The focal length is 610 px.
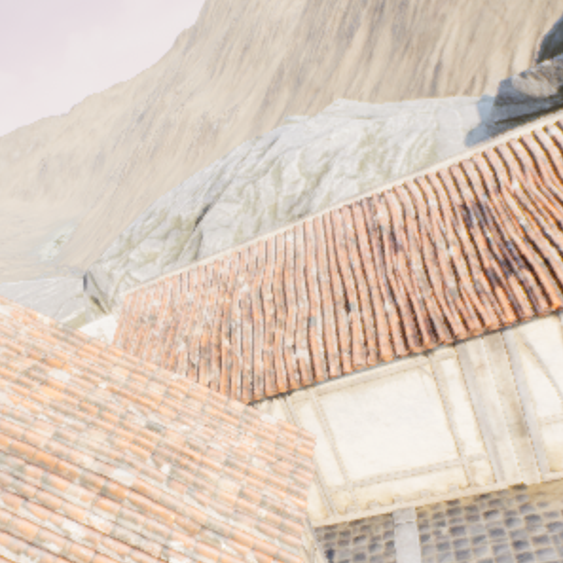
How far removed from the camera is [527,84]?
20833 mm

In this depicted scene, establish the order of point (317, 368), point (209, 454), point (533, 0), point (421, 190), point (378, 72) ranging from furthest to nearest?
point (378, 72)
point (533, 0)
point (421, 190)
point (317, 368)
point (209, 454)

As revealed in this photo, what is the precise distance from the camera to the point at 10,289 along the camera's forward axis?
27743 mm

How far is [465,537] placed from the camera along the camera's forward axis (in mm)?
8699

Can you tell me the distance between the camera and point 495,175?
1039cm

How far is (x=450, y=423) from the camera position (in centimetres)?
926

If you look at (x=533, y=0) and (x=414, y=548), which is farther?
(x=533, y=0)

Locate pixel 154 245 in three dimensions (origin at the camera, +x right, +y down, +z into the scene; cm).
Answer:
(-467, -119, 2218)

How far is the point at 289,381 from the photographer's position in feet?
27.6

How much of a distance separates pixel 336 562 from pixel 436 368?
3359mm

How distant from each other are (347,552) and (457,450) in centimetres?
233

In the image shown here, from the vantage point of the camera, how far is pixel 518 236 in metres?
9.04

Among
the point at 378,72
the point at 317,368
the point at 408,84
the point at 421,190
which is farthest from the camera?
the point at 378,72

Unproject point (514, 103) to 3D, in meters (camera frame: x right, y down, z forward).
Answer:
(7.09, -5.26, 21.36)

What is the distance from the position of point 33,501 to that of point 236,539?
1.73 metres

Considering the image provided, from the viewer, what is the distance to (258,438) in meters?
6.44

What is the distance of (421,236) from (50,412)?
6.48 meters

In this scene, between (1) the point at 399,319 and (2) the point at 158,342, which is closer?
(1) the point at 399,319

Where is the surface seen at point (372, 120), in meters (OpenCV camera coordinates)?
(3.42, -6.11, 26.43)

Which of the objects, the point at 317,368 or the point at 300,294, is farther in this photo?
the point at 300,294

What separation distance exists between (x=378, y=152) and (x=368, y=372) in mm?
15303

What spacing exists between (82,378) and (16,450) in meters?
1.47

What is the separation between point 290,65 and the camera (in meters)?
70.5
